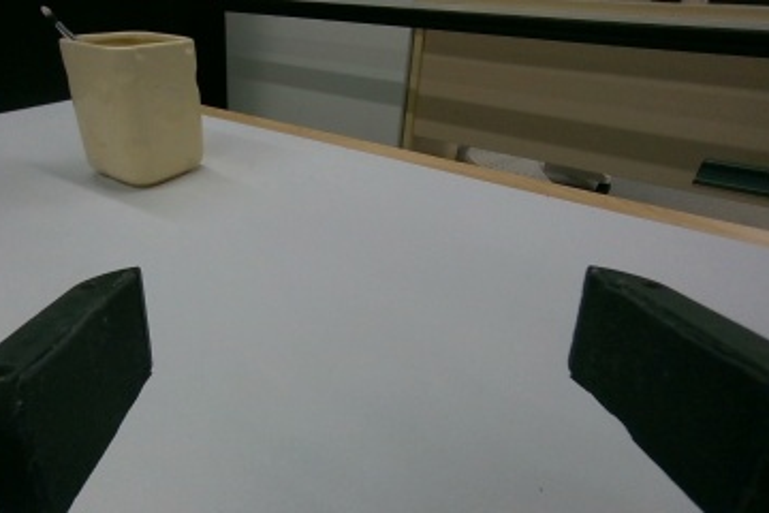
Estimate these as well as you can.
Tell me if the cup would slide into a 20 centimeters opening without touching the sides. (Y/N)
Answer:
Y
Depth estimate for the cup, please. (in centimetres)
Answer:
34.4 centimeters
